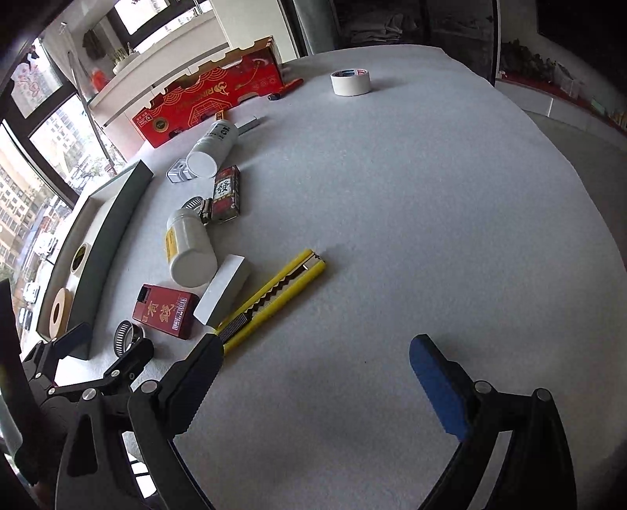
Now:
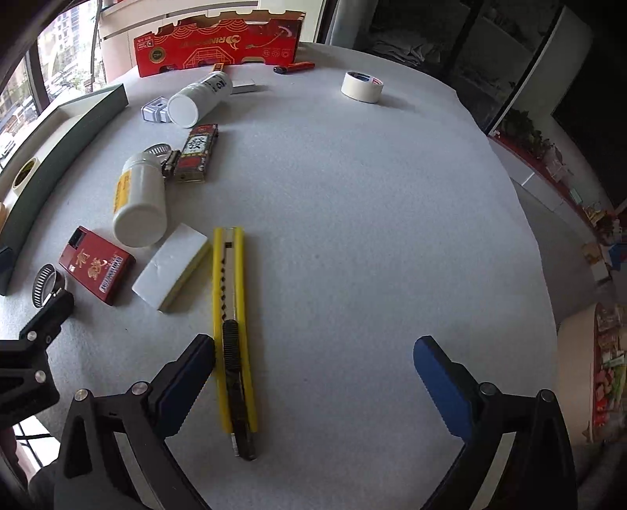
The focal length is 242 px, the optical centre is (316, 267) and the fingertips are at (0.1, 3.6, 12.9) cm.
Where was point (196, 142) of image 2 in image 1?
[223, 186]
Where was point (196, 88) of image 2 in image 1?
[204, 141]
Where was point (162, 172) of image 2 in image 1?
[201, 220]
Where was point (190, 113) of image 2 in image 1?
[208, 164]
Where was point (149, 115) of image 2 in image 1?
[175, 178]
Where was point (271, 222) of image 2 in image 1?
[304, 230]
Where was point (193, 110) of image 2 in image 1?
[210, 160]
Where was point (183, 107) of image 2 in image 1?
[200, 161]
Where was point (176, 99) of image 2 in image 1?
[192, 156]
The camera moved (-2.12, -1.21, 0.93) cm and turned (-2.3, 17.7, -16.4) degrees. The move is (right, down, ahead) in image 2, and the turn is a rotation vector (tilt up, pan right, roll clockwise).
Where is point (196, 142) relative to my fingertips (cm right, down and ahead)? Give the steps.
Match in image 1: (223, 186)
Lens distortion: too large to triangulate
Depth ≈ 15.8 cm
Right of the camera ≈ -9.6 cm
Down from the camera ≈ -10.1 cm
Offset = (right, down, depth) − fingertips = (-9.6, -10.1, 15.8) − (0.1, 3.6, 12.9) = (-9.7, -13.7, 2.9) cm
Would the fingertips close on that exact spot? no
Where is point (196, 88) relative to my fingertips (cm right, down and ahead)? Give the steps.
Match in image 1: (204, 141)
Lens distortion: too large to triangulate
Depth ≈ 15.5 cm
Right of the camera ≈ -11.0 cm
Down from the camera ≈ -16.5 cm
Offset = (right, down, depth) − fingertips = (-11.0, -16.5, 15.5) − (0.1, 3.6, 12.9) = (-11.1, -20.1, 2.6) cm
Would the fingertips close on that exact spot? no
